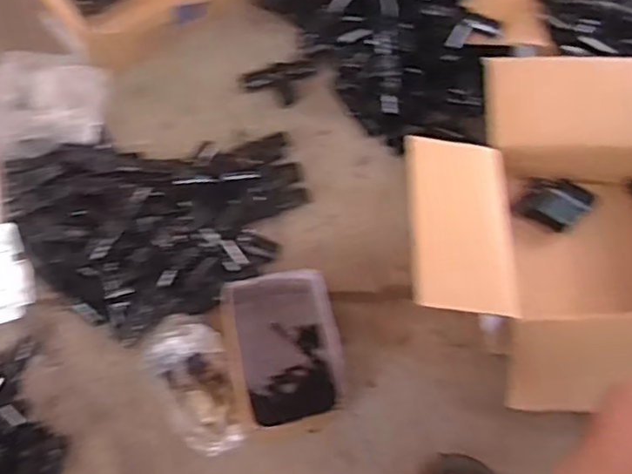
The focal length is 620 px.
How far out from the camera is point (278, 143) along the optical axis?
1017mm

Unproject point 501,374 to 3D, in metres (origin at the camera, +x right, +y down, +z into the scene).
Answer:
(0.263, 0.194, 0.905)

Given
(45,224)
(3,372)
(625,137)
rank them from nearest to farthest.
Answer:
1. (3,372)
2. (45,224)
3. (625,137)

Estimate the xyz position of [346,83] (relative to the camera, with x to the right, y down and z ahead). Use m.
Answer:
(0.053, -0.267, 1.077)

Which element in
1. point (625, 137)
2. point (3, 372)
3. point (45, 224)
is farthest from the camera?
point (625, 137)

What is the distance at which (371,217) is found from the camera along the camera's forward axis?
3.203 ft

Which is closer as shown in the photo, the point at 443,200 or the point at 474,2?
the point at 443,200

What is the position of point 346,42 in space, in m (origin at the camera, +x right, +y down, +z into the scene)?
(0.053, -0.347, 1.104)

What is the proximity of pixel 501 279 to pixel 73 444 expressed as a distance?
2.023 ft

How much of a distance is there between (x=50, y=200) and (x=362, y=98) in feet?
1.76

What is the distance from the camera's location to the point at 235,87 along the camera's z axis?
1.08 metres

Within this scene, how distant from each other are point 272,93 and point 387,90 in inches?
7.92

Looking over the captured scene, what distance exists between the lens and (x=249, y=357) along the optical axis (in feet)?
3.02

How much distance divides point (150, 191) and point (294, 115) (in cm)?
31.3

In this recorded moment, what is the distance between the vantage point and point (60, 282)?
2.955 ft

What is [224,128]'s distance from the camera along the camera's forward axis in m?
1.04

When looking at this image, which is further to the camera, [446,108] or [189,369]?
[446,108]

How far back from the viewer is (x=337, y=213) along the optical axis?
985mm

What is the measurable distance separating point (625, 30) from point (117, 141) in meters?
0.86

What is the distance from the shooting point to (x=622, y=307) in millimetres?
959

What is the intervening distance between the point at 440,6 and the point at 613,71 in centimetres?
29.4

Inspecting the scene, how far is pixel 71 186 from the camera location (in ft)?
3.16
